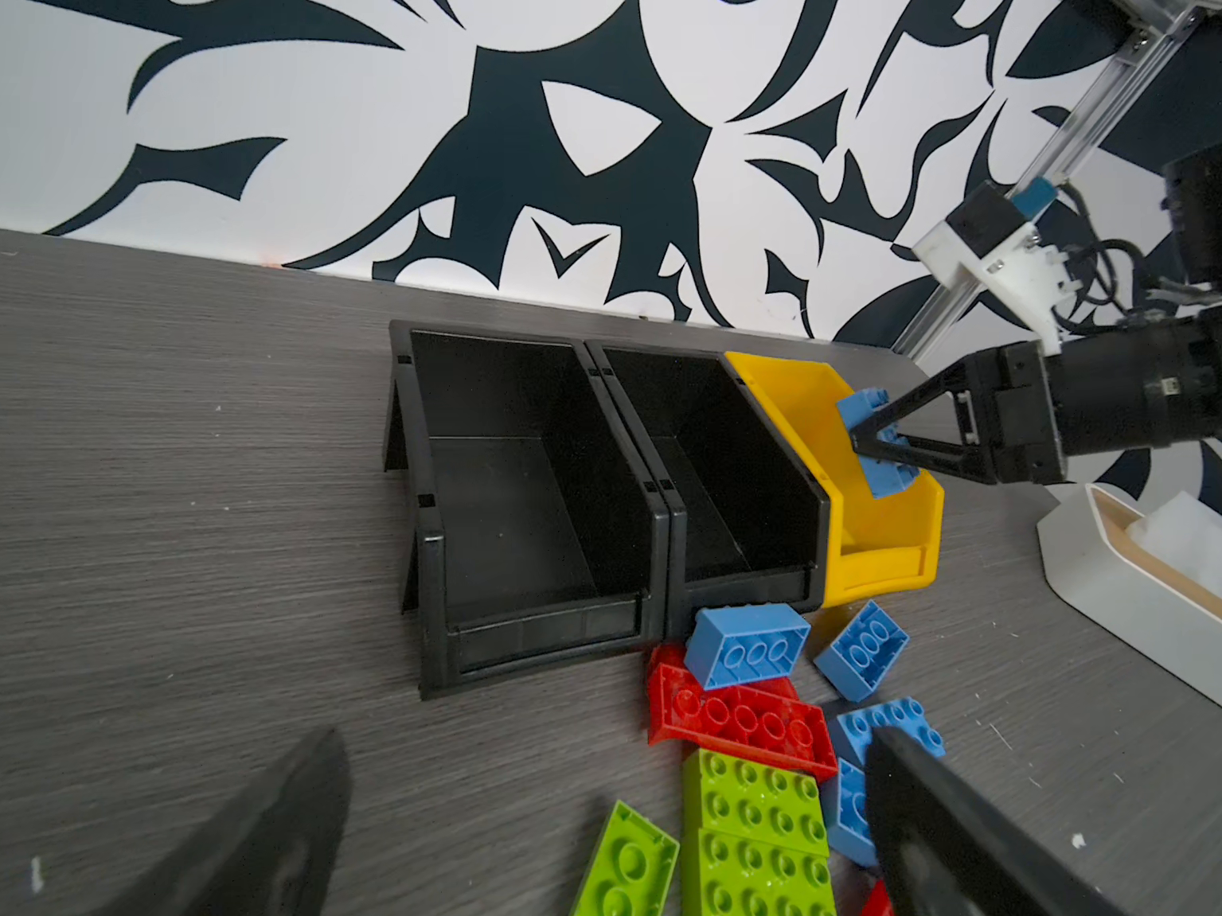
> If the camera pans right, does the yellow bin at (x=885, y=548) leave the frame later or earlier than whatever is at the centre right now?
later
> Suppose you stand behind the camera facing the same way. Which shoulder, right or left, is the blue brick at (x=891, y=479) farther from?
left
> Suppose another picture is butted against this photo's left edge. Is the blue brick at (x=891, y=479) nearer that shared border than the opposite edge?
no
